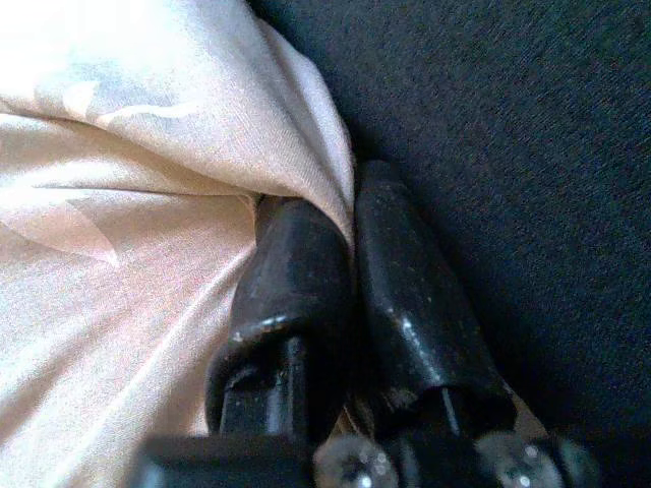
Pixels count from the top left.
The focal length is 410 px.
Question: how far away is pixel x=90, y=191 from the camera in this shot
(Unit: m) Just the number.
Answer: 0.088

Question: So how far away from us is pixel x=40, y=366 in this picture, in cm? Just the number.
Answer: 8.5

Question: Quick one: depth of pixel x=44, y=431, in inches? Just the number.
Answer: 3.3

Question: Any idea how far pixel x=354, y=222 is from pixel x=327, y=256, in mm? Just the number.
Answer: 12

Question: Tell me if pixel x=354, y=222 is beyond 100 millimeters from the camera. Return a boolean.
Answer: False

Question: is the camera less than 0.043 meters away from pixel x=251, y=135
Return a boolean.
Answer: False

